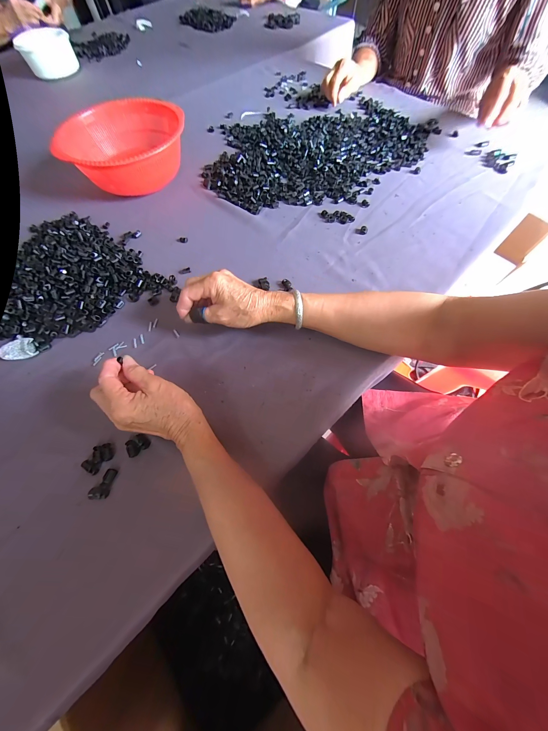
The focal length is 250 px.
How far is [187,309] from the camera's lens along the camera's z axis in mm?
348

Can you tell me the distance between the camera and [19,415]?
34.2 centimetres

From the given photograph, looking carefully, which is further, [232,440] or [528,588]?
[232,440]

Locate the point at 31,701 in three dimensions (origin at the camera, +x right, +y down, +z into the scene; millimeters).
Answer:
(-219, 303, 229)

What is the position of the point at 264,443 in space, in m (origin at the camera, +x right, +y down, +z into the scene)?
(-0.013, 0.098, 0.322)

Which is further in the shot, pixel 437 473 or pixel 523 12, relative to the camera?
pixel 523 12

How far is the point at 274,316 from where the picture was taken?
336 mm

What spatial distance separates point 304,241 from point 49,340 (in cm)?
44.6

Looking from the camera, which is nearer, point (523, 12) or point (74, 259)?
point (74, 259)

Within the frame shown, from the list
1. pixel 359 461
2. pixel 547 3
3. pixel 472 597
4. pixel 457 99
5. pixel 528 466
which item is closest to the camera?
pixel 472 597

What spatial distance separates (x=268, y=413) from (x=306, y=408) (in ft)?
0.168

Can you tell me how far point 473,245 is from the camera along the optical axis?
17.36 inches

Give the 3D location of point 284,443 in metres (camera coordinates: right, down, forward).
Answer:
(0.014, 0.099, 0.325)

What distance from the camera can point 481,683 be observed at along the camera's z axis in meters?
0.127

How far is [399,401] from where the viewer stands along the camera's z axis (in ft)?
1.415

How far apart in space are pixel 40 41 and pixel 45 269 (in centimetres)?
97.8

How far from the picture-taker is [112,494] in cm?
30.3

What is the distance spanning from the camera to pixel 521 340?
258 mm

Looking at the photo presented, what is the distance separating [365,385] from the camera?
13.84 inches

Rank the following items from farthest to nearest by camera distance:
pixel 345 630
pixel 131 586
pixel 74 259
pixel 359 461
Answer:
pixel 74 259
pixel 359 461
pixel 131 586
pixel 345 630

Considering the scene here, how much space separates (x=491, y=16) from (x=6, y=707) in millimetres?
1335

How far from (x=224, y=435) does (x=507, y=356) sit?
33.4cm

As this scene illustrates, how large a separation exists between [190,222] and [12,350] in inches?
14.07
